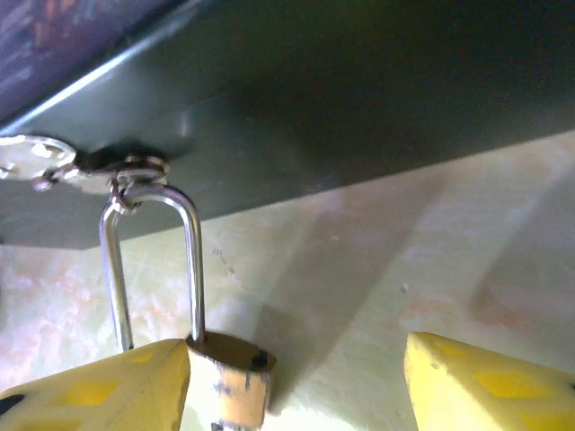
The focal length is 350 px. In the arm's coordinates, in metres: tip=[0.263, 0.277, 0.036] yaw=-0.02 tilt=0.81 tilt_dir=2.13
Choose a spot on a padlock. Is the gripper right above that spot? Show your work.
Padlock: at (232, 370)
Spot straight below the gripper: (331, 342)
Gap right in the image ≈ -0.023 m
Gap up in the image ≈ -0.006 m
Image right, in the arm's axes = (cos(yaw), sin(yaw)) = (cos(-0.02), sin(-0.02)) = (1.000, -0.020)
Image up, in the arm's axes = (-sin(yaw), cos(yaw)) = (0.020, 1.000)
Move = gap right * image right + gap up * image up = -0.023 * (1.000, -0.020) + (-0.006) * (0.020, 1.000) = (-0.023, -0.006) m
Goal = tip + move = (0.263, 0.277) + (-0.023, -0.006) = (0.240, 0.271) m
Distance to move = sqrt((-0.023)^2 + (-0.006)^2) = 0.024 m
Lined up (within 0.02 m)? 0.024 >= 0.02, so no
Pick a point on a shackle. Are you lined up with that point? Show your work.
Shackle: at (124, 201)
Spot straight below the gripper: (331, 342)
Gap right in the image ≈ -0.023 m
Gap up in the image ≈ 0.037 m
Image right, in the arm's axes = (cos(yaw), sin(yaw)) = (cos(-0.02), sin(-0.02)) = (1.000, -0.020)
Image up, in the arm's axes = (-sin(yaw), cos(yaw)) = (0.020, 1.000)
Move = gap right * image right + gap up * image up = -0.023 * (1.000, -0.020) + 0.037 * (0.020, 1.000) = (-0.022, 0.037) m
Goal = tip + move = (0.263, 0.277) + (-0.022, 0.037) = (0.241, 0.314) m
Distance to move = sqrt((-0.022)^2 + 0.037^2) = 0.043 m
Lined up (within 0.02 m)? 0.043 >= 0.02, so no
